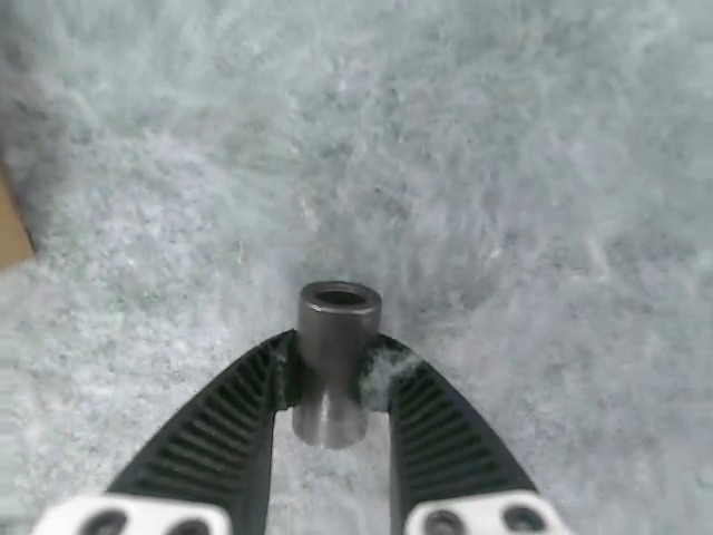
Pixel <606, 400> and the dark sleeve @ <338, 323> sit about 79mm from each other.
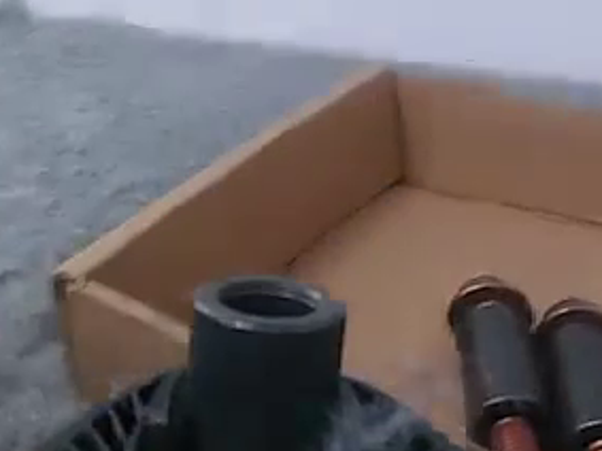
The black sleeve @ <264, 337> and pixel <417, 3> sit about 315mm from each other.
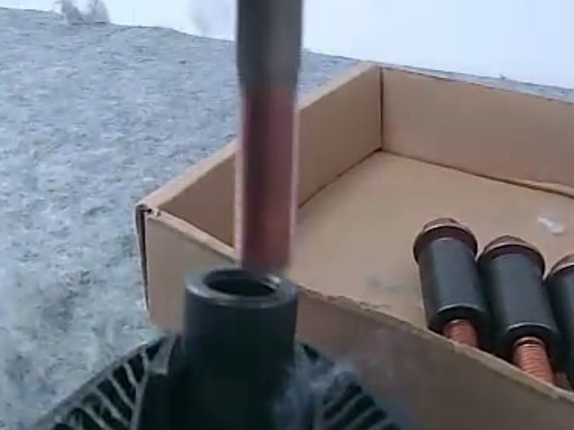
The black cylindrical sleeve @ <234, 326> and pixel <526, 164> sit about 213mm from each other.
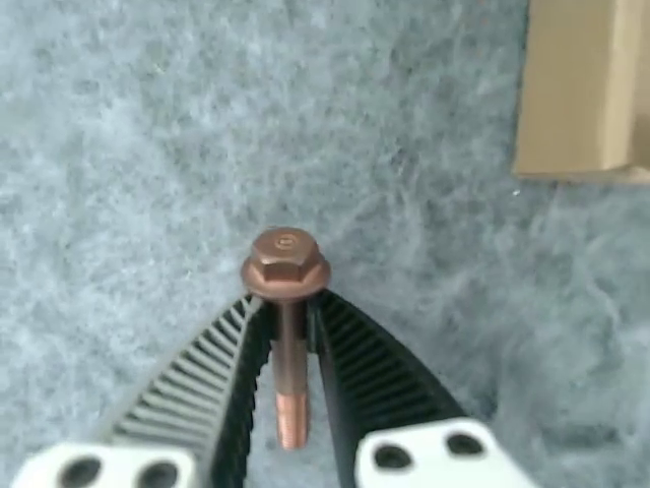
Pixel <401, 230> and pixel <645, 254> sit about 68mm from each other.
